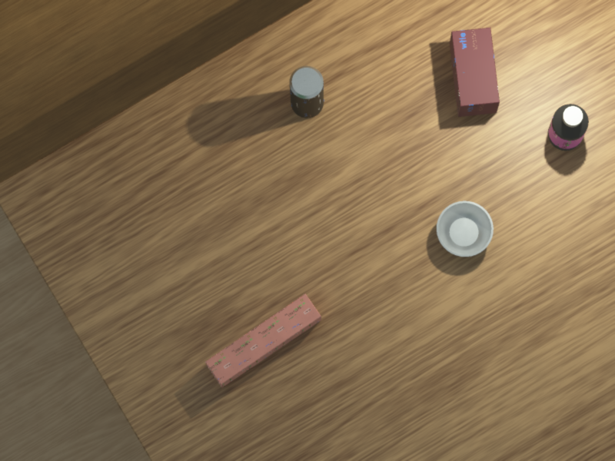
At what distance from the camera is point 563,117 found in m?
3.572

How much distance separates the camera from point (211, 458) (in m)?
3.597

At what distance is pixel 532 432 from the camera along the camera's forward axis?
3599mm

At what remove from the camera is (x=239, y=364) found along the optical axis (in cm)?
358.5

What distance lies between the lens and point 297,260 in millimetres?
3655

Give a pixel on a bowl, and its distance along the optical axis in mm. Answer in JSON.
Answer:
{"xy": [464, 228], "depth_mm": 3657}

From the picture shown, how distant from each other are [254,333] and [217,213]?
21.3 cm

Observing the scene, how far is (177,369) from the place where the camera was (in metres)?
3.624

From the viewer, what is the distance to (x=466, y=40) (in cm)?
364.7

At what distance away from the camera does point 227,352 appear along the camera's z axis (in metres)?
3.589

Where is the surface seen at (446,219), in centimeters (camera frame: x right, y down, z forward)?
(22.0, -1.8, 365.1)

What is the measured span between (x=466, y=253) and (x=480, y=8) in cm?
40.9

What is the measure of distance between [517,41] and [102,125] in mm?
682

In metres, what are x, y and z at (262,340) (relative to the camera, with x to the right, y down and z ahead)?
(-0.070, 0.172, 3.591)

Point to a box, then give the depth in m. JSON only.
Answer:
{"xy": [263, 340], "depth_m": 3.591}

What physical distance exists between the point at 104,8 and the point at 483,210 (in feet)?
2.210
